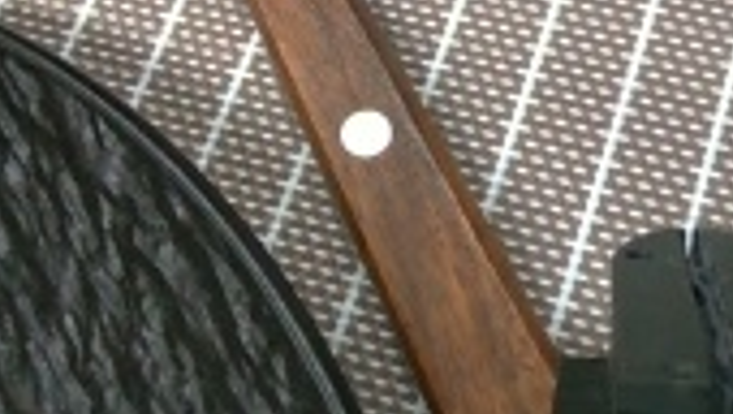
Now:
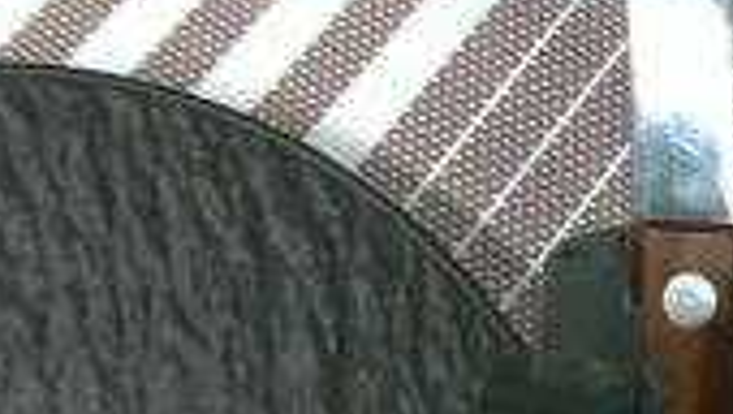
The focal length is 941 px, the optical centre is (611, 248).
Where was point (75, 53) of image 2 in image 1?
out of view
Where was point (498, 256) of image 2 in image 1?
[110, 50]
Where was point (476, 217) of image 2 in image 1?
[72, 18]
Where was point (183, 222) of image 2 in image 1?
out of view
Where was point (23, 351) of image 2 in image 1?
out of view
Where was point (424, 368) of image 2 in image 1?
out of view
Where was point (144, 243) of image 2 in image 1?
out of view
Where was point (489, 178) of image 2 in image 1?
out of view
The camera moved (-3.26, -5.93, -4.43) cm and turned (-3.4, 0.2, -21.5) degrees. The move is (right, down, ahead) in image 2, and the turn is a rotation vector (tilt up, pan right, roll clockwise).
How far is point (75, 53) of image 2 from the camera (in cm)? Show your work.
Same point in image 1: out of view, so can't triangulate
Depth by eye: about 17.4 cm
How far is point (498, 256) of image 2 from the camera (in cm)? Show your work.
Same point in image 1: (110, 50)
Lens distortion: small
With the camera's turn undone = (110, 50) rotated by (3.4, -0.2, 21.5) degrees = (216, -184)
Shift in y = -184 - 256 = -440 px
Pixels from centre = -184 - 248 = -432 px
Depth = (focal length * move down - pixels from centre * move ahead) / shift = (941 * (-5.93) - (-432) * (-4.43)) / (-440) = (-5580.13 - 1913.76) / (-440) = -7493.89 / (-440) = 17.0 cm
